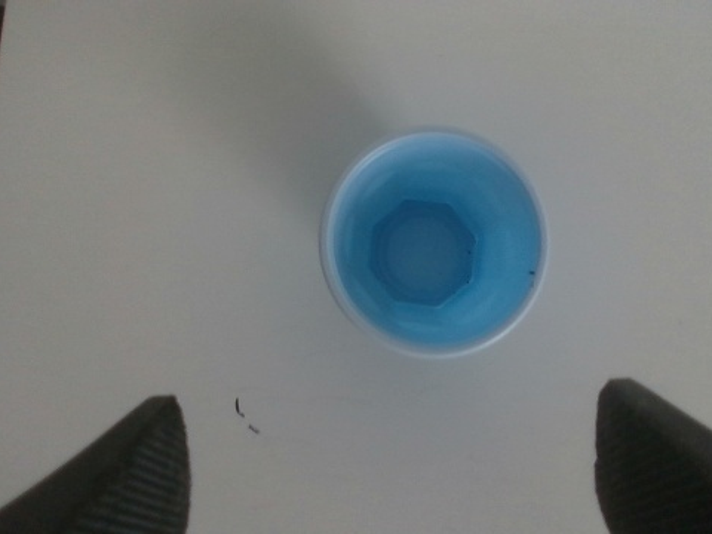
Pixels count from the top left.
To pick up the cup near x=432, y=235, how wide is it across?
Roughly 7.1 cm.
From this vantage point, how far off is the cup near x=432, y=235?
Around 28.3 cm.
